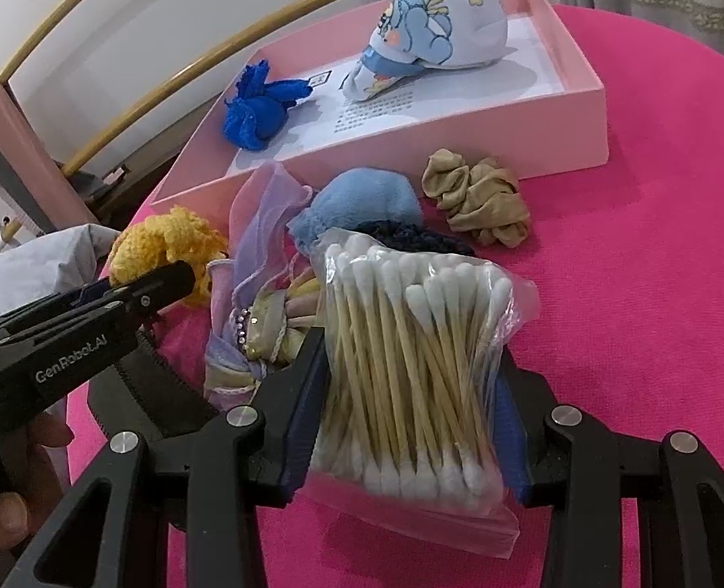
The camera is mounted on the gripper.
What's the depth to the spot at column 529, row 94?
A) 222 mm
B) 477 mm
A) 222 mm
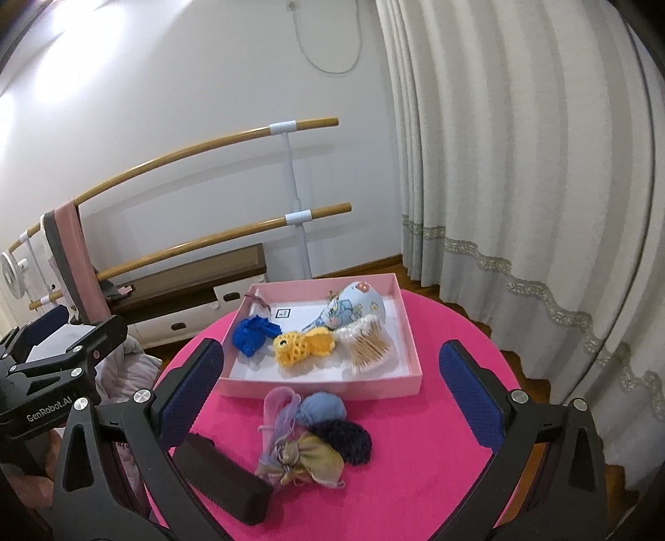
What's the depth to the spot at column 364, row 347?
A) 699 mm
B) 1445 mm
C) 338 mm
C) 338 mm
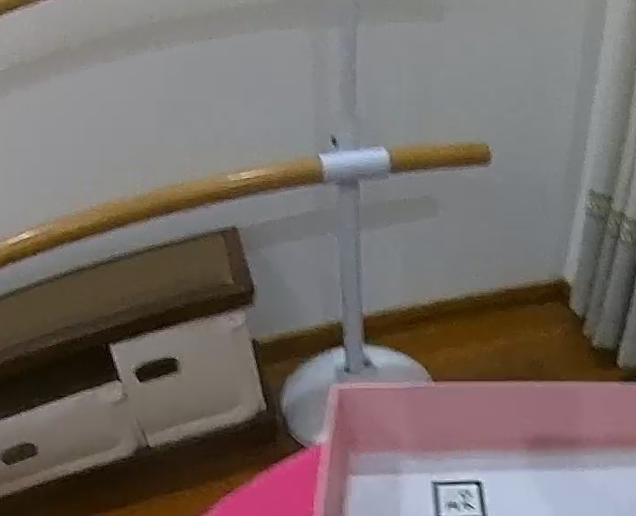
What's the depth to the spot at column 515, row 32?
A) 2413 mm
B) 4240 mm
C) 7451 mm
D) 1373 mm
D) 1373 mm
